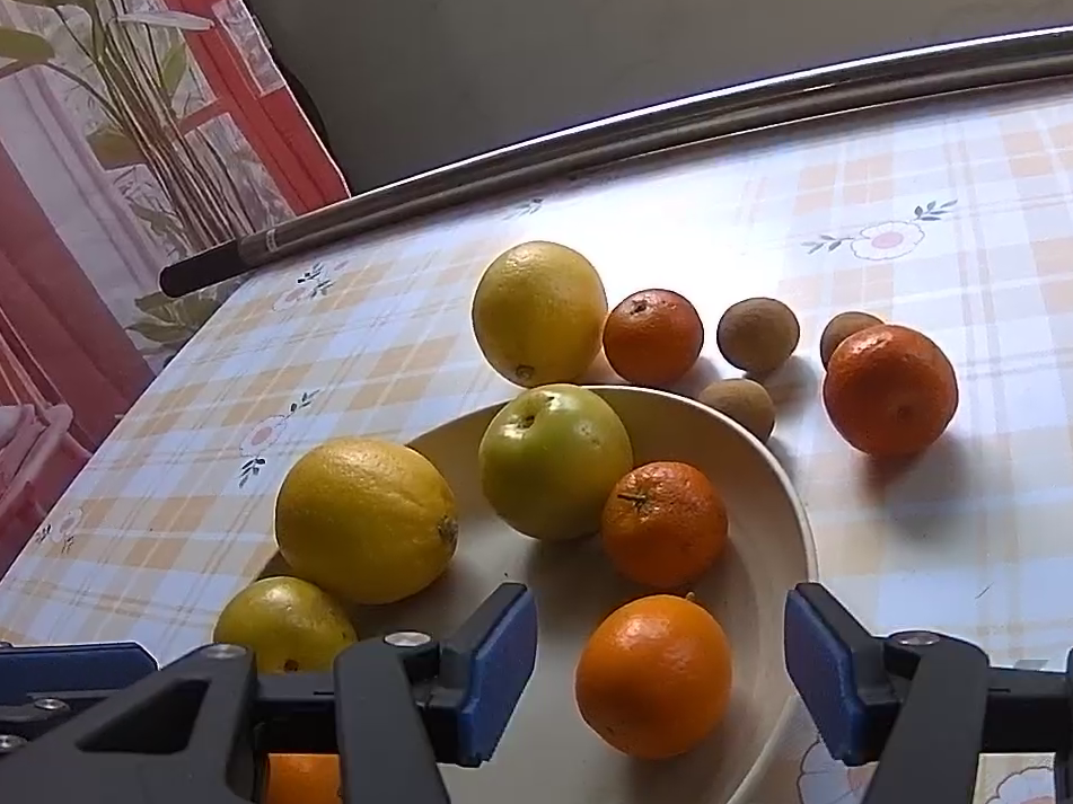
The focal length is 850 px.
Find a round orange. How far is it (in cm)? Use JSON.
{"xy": [656, 674], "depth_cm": 17.7}
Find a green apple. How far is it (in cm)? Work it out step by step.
Position in the image: (555, 450)
Edge pixels: (513, 527), (590, 391)
Apparent span = √((590 − 513)² + (527 − 391)²) = 156 px
True span ≈ 4.7 cm
Depth = focal length × true span / apparent span = 850 × 4.7 / 156 = 25.6 cm
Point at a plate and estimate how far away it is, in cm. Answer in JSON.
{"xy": [548, 771], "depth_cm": 20.0}
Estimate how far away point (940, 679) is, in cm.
8.6
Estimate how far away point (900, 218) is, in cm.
35.1
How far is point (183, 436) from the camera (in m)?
0.447
